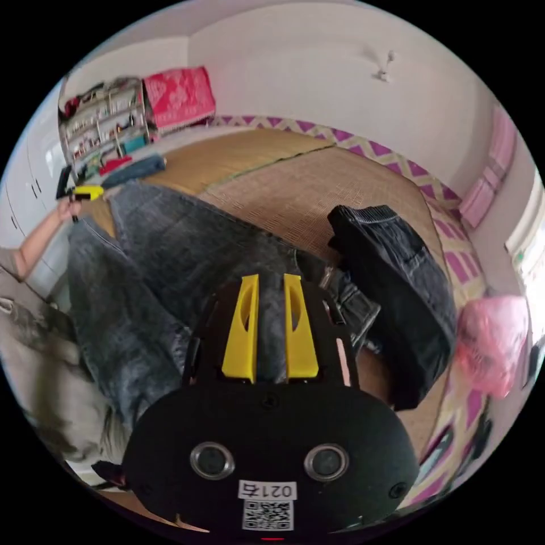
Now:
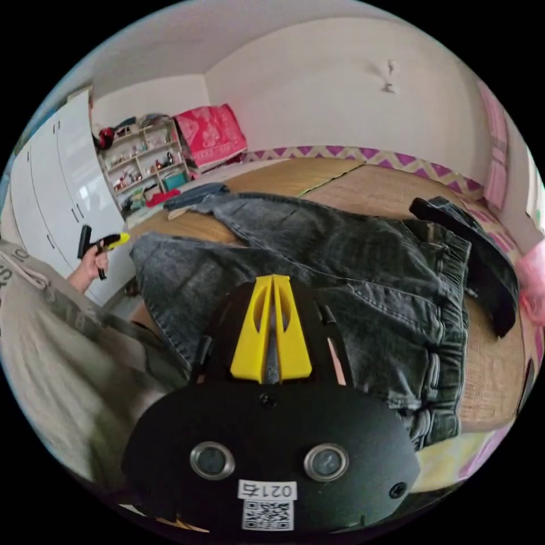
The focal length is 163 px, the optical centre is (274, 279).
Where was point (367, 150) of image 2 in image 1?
[340, 133]
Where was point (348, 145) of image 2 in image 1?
[320, 123]
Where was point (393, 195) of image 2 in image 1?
[341, 188]
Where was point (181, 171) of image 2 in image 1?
[142, 134]
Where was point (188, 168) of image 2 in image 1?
[148, 131]
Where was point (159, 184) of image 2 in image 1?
[116, 148]
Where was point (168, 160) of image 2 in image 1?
[130, 123]
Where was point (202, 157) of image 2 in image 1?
[165, 119]
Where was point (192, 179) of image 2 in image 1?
[151, 141]
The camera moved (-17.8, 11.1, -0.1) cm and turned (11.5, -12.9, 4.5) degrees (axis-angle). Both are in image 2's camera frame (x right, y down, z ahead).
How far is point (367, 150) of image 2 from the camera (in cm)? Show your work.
Match in image 1: (340, 133)
Lens distortion: too large to triangulate
Depth ≈ 121.1 cm
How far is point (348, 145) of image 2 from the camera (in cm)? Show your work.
Match in image 1: (320, 123)
Lens distortion: too large to triangulate
Depth ≈ 129.9 cm
